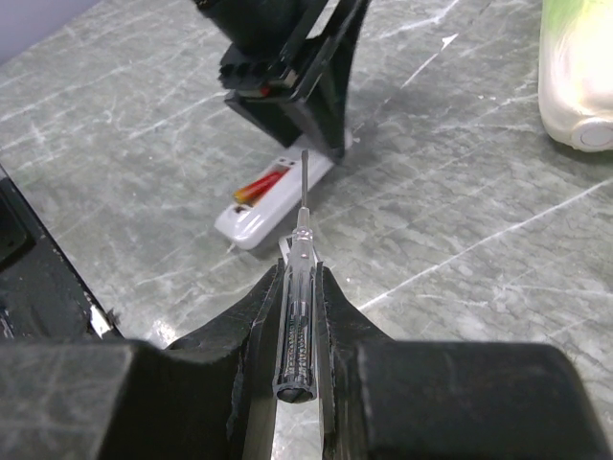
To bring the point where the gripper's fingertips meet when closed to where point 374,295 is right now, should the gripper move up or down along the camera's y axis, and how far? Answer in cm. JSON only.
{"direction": "down", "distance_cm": 3.0}

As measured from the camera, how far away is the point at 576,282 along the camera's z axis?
24.9cm

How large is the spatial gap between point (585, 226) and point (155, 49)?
50.7 cm

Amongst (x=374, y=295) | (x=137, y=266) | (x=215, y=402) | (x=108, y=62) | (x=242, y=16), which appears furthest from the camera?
(x=108, y=62)

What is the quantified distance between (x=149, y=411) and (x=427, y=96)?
372mm

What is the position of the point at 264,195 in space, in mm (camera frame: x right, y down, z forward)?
(-38, -25, 291)

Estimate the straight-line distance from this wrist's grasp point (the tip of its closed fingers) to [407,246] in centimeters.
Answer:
15.5

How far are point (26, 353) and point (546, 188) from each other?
12.95 inches

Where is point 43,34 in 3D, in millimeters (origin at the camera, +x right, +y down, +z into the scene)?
(-407, -291, 562)

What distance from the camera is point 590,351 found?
0.228 m

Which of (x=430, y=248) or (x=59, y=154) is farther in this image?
(x=59, y=154)

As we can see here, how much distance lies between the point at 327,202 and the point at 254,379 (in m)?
0.249

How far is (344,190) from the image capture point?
1.049ft

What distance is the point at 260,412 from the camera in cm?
8.2

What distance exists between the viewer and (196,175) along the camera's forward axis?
0.359m

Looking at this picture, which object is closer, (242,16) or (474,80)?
(242,16)

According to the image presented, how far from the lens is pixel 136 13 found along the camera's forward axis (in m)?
0.537

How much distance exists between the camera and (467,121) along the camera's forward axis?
0.333 m

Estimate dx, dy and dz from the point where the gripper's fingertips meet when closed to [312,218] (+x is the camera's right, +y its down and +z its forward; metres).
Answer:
(0.005, -0.027, 0.162)

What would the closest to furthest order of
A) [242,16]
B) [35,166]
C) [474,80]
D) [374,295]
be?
[242,16], [374,295], [474,80], [35,166]

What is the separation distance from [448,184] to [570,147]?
103 mm

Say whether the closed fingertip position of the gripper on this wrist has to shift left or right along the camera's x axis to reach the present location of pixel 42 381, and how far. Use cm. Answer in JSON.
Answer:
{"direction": "left", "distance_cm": 1.8}

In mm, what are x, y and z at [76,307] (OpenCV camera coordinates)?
(-196, 65, 308)

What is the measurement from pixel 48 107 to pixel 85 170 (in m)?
0.144

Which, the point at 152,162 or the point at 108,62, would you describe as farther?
the point at 108,62

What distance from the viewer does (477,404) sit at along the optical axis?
0.031 meters

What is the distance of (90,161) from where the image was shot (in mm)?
397
